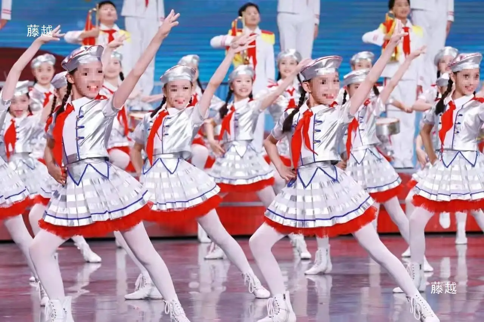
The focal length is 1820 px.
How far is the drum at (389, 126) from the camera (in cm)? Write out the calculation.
Edge pixels: (375, 126), (400, 126)
Physical size ≈ 20.4 cm
Size in pixels = 400 - 375 = 25 px
Depth = focal length · physical size / size in pixels = 1820 · 20.4 / 25 = 1485.1 cm
